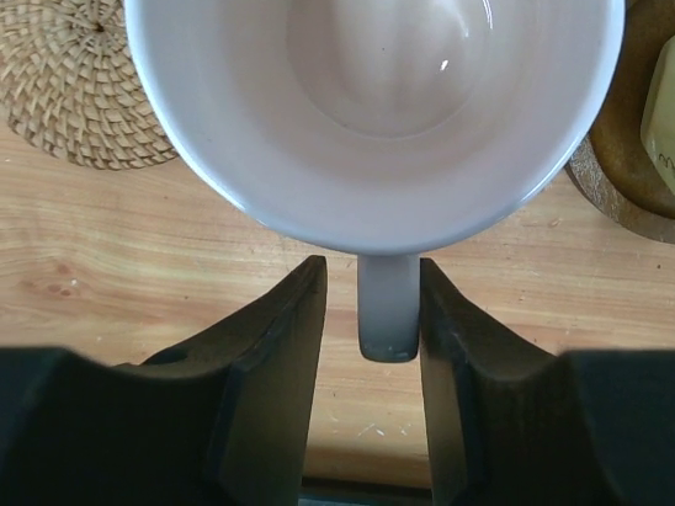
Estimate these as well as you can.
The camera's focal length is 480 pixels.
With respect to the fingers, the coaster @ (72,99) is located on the left.
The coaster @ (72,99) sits 18.0 cm from the camera.
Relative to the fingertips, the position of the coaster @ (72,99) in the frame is higher.
